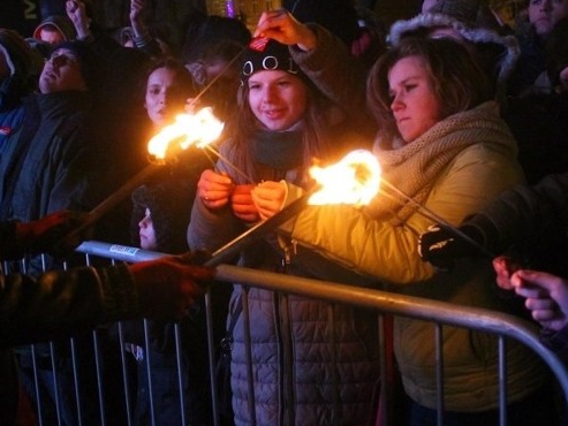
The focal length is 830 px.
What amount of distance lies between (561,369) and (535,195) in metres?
0.93

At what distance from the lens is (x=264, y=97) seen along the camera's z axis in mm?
3718

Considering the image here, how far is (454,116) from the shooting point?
10.4 feet

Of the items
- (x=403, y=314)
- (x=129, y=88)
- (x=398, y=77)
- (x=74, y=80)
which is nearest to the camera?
(x=403, y=314)

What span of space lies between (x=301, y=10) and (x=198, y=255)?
3438mm

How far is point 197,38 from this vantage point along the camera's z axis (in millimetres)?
7188

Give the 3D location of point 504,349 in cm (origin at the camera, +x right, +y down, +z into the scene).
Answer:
(65, 40, 252)

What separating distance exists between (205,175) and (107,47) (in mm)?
4343

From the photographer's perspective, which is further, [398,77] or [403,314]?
[398,77]

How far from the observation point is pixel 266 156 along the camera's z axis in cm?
372

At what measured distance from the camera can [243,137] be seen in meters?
3.78

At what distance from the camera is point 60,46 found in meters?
5.52

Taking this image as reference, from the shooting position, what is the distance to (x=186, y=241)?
13.4 ft

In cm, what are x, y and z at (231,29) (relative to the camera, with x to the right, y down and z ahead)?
(-45, -156, 698)

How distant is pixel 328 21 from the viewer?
17.9 feet

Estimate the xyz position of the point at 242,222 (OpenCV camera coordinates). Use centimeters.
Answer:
(-18, 4, 359)

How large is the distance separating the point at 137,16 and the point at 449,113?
17.4 feet

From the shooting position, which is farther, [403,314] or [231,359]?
[231,359]

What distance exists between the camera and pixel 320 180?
2464 millimetres

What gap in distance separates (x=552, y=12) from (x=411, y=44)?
2.68 metres

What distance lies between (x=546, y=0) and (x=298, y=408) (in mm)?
3590

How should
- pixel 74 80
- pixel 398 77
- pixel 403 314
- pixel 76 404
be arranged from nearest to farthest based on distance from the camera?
pixel 403 314 < pixel 398 77 < pixel 76 404 < pixel 74 80
